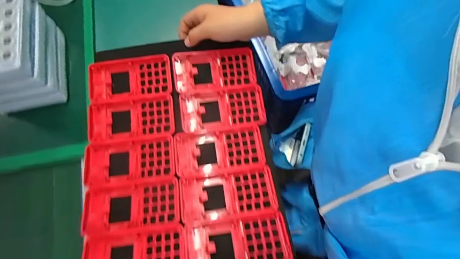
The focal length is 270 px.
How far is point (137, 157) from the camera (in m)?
0.369
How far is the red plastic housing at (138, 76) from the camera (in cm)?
40.8
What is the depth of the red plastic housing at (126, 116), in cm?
39.5
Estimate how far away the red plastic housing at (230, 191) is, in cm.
35.1
